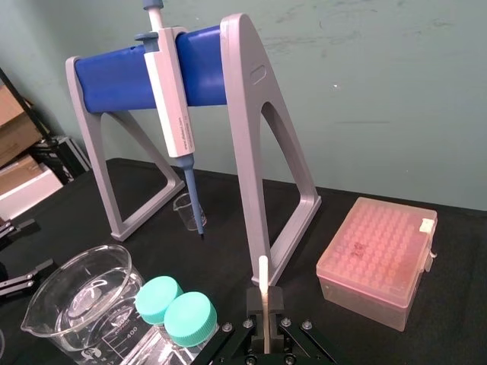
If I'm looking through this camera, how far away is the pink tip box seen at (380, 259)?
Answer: That's 28 cm.
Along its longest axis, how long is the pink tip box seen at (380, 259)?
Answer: Estimated 12 cm.
